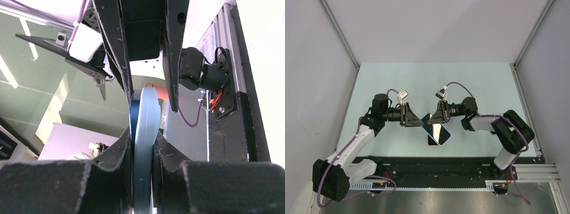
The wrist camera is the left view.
Q: How far back from the lens is the case at (147,134)?
a: 10.1 centimeters
b: 17.2 centimeters
A: a
Q: Determine the left-right offset of the case at (147,134) from the fingertips. [centimeters]
A: 0.3 centimeters right
